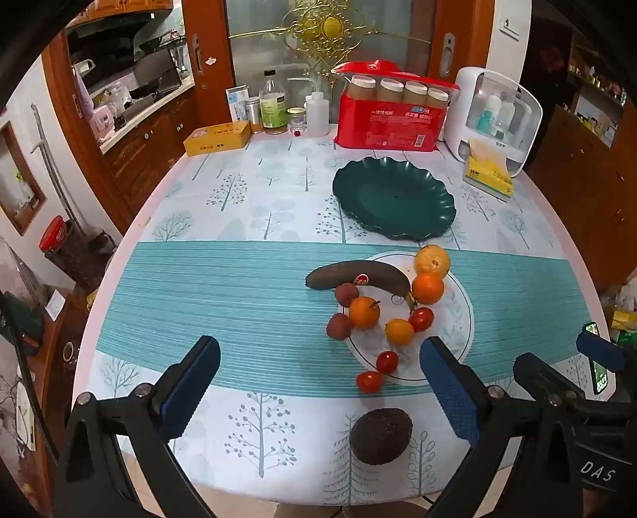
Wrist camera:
Question: Hey, how wide's the wrinkled brown-red fruit @ (339, 326)? Use cm. Just the number.
Answer: 2.9

Question: The cherry tomato @ (370, 380) from the green wavy plate @ (397, 200), distance? Use cm. Just the number.
Answer: 33.1

